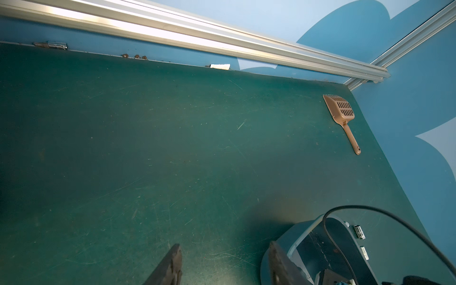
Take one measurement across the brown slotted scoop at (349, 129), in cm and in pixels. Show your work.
Physical size: about 17.2 cm
Edges: (333, 95), (360, 151)
Size in the image = sqrt((360 - 333)^2 + (151 - 95)^2) = 62 px
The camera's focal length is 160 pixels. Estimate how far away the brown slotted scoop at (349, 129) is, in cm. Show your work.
Distance = focal length * physical size / size in the image = 160 * 17.2 / 62 = 44.4 cm
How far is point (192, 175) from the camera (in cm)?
23.7
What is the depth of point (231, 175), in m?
0.26
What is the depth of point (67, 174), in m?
0.18
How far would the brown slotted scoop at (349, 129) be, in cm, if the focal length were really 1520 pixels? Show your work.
Distance = focal length * physical size / size in the image = 1520 * 17.2 / 62 = 421.7 cm
